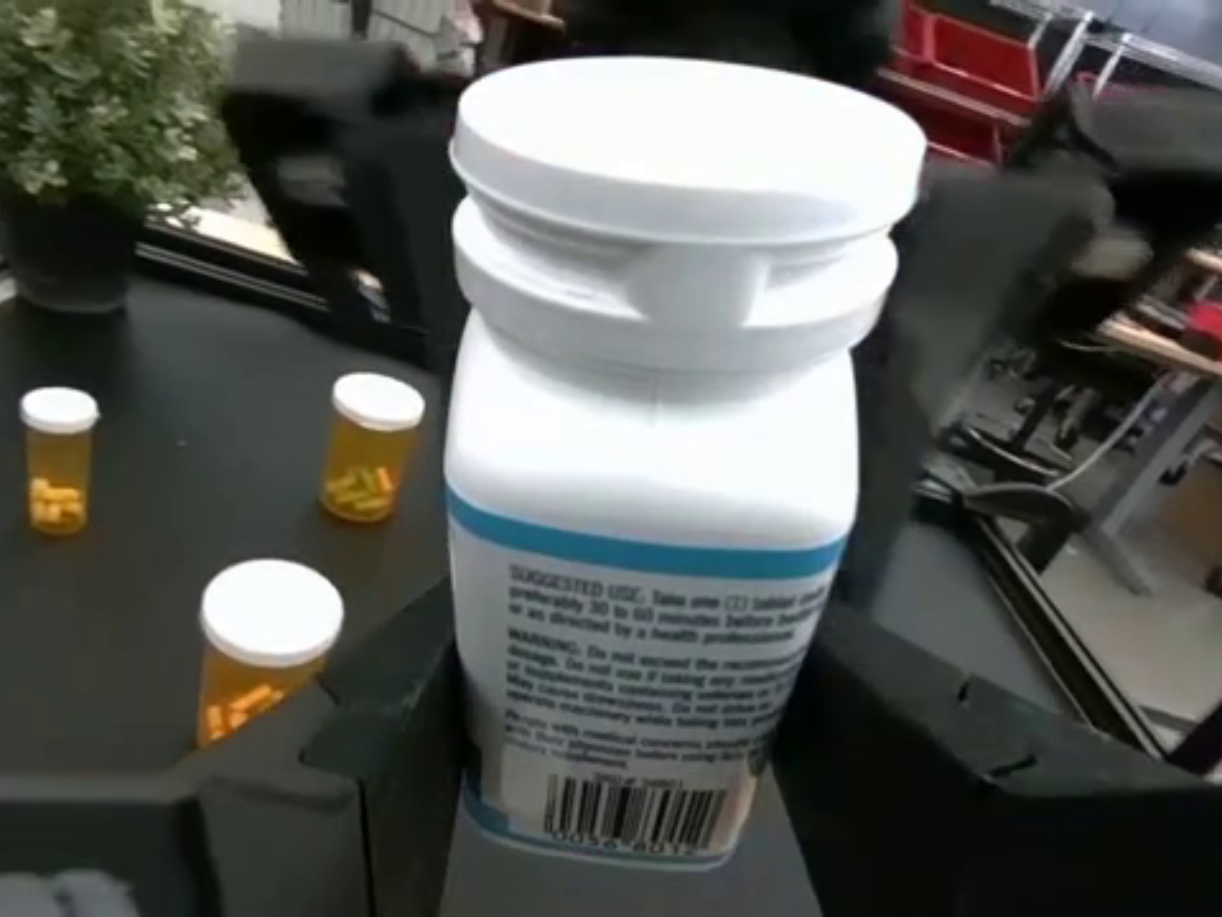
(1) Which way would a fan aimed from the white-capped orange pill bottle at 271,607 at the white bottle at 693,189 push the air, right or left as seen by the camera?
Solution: right
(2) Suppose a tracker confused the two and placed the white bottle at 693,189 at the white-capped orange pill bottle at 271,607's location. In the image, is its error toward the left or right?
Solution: left
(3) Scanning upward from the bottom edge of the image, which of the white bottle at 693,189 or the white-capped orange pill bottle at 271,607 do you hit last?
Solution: the white bottle
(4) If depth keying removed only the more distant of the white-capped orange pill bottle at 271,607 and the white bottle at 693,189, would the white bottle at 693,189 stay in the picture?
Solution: yes
